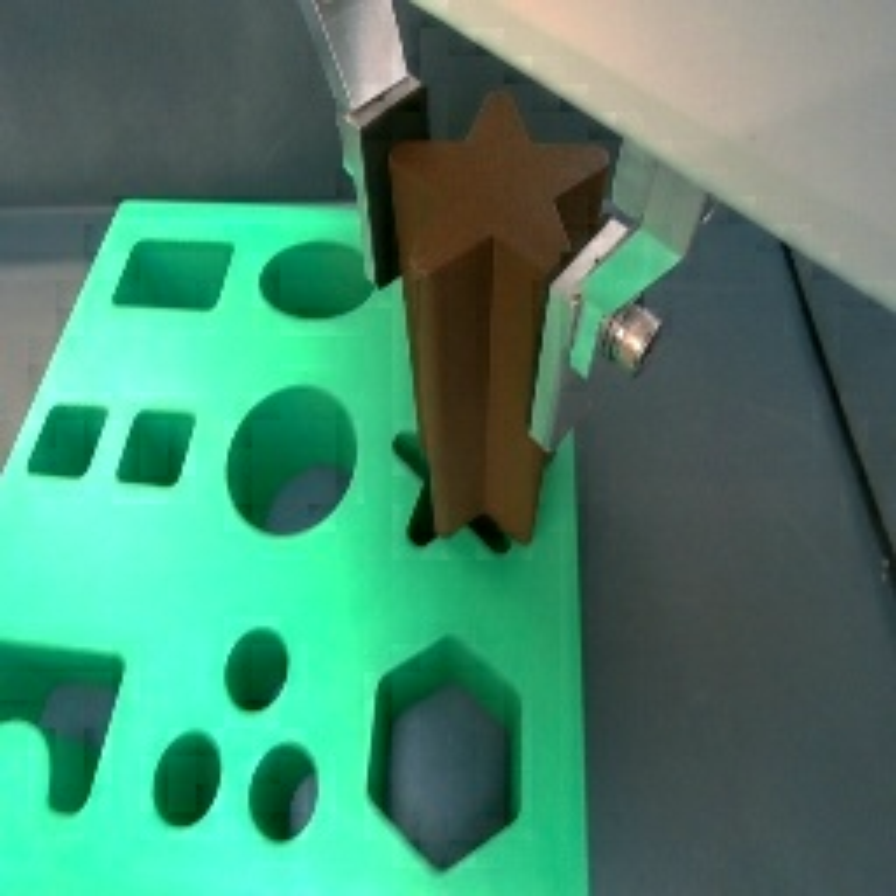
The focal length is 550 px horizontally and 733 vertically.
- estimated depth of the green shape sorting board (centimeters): 18.9
